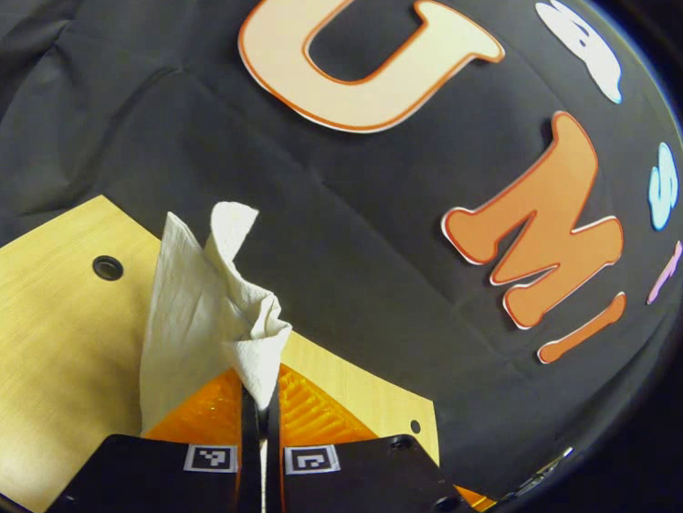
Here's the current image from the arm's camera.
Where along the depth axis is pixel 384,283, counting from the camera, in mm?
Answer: 489 mm
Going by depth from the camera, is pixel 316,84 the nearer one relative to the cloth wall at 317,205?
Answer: yes
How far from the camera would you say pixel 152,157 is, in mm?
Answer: 377 mm
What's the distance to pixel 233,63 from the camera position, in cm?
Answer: 29.2 cm
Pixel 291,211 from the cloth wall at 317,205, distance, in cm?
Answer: 4.1 cm
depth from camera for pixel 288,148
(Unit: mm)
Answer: 365 mm
